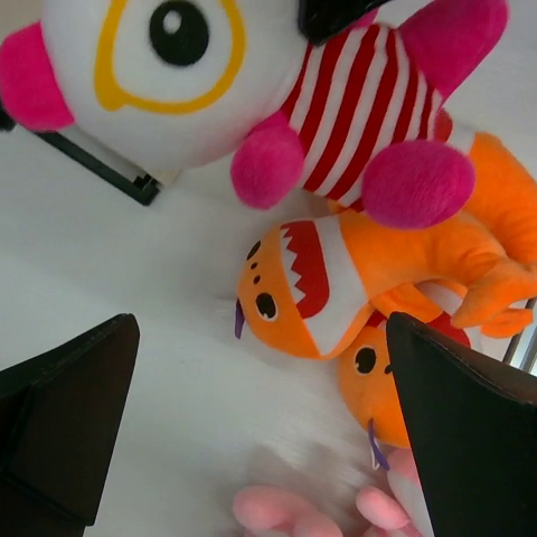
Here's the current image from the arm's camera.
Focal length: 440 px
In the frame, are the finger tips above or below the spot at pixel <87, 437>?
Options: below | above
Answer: above
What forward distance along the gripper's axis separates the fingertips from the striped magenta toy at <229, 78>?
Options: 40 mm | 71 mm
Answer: 71 mm
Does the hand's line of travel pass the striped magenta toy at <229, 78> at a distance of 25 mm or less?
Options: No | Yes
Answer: No
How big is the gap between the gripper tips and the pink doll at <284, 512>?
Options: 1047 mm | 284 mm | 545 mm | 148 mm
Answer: 284 mm
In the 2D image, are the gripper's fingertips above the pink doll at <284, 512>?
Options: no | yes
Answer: yes
